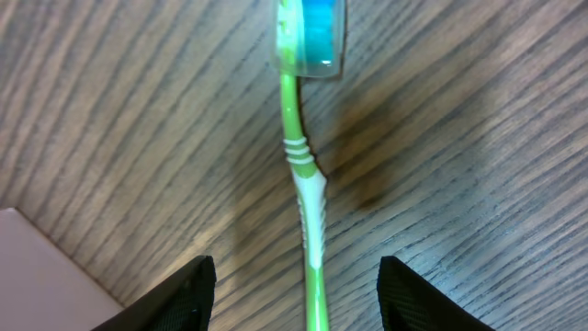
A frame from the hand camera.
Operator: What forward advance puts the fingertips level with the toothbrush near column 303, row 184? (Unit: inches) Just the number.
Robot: 1.2
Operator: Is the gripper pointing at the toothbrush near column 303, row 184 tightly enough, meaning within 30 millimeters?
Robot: yes
